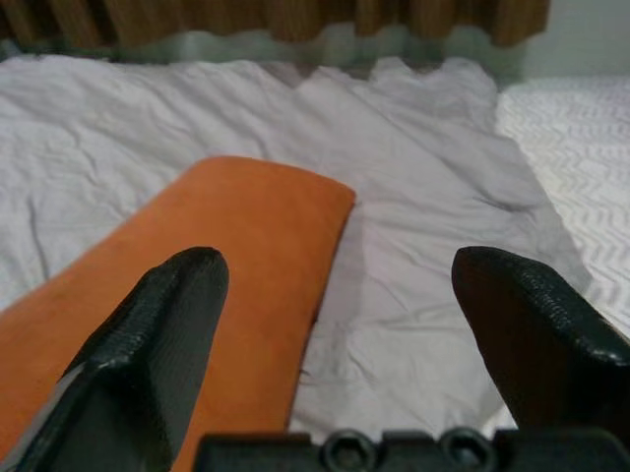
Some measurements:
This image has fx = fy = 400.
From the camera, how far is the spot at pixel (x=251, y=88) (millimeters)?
The spot at pixel (x=251, y=88) sits about 875 millimeters away.
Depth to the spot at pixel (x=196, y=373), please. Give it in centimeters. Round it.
I'd say 8 centimeters.
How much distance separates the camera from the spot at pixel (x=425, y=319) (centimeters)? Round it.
Maybe 38 centimeters.
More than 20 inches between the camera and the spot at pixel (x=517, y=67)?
Yes.
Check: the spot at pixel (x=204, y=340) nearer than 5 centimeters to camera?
No.
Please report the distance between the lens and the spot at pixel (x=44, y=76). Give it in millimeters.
Approximately 963 millimeters.
